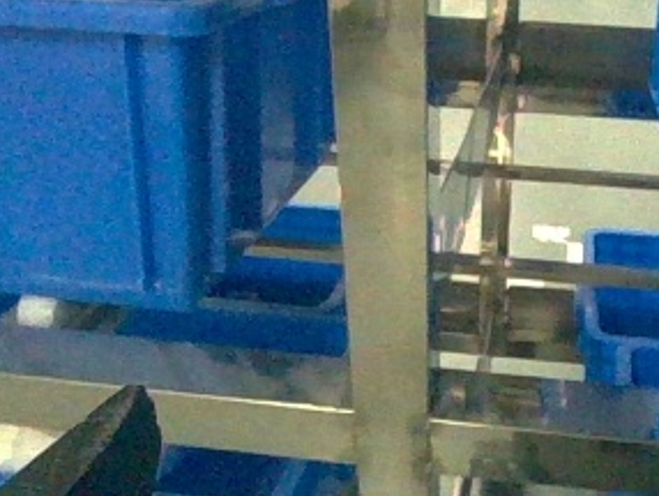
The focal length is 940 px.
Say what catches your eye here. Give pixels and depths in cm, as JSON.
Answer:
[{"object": "shelf", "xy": [379, 190], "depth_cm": 38.9}]

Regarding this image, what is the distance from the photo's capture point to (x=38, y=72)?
0.500 metres

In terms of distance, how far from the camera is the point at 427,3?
1.130 feet

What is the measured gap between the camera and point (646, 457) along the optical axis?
0.429 meters

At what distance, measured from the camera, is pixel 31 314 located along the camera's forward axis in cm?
56.5

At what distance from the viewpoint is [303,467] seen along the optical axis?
796 millimetres

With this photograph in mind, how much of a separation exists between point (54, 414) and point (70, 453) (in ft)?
1.471

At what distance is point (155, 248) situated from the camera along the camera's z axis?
531mm

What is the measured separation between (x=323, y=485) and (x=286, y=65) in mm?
415

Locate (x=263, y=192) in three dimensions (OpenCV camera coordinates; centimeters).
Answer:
(-4.0, -3.5, 60.9)

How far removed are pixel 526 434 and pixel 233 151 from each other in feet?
0.766

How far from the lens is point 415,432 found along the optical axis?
1.519 ft

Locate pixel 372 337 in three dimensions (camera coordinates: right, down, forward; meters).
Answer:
(0.021, 0.042, 0.435)

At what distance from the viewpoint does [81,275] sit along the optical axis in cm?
54.8

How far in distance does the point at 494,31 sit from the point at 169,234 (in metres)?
0.643
